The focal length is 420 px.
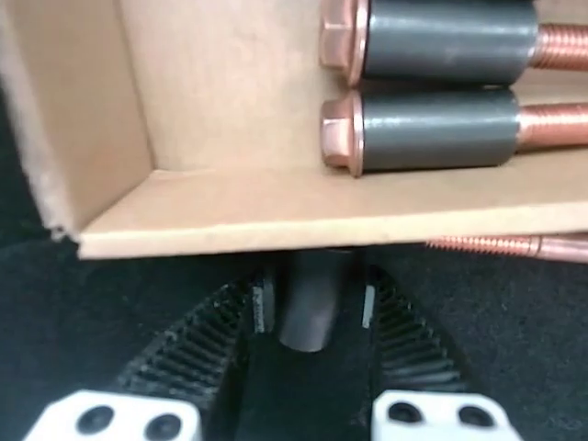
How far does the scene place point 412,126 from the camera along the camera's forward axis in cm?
10.7

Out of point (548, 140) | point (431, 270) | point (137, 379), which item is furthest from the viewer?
point (431, 270)

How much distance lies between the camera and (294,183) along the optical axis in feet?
0.391

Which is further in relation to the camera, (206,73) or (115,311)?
(115,311)

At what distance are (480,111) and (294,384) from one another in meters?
0.123

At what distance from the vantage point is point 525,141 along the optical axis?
0.112 meters

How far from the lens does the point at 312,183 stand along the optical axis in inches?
4.62

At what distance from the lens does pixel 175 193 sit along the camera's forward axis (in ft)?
0.394

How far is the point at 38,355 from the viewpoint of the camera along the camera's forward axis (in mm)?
184

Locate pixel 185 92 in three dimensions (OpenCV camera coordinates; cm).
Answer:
(-3.3, -3.9, 13.3)

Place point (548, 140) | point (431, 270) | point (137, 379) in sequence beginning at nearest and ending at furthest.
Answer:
1. point (137, 379)
2. point (548, 140)
3. point (431, 270)

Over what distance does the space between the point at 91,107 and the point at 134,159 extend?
0.024 m

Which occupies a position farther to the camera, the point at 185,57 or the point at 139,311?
the point at 139,311

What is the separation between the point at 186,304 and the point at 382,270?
0.078 meters

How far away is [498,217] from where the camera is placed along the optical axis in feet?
0.283

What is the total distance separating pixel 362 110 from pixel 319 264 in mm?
43

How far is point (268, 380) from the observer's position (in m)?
0.171

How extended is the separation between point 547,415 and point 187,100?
174 millimetres

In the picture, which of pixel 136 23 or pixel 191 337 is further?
pixel 136 23

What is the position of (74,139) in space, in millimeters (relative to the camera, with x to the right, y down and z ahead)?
(-51, -18, 101)

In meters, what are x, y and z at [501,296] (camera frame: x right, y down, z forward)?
(0.073, 0.028, 0.143)

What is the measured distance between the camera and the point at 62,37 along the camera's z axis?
9.7 centimetres

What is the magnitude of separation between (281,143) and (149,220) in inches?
2.04
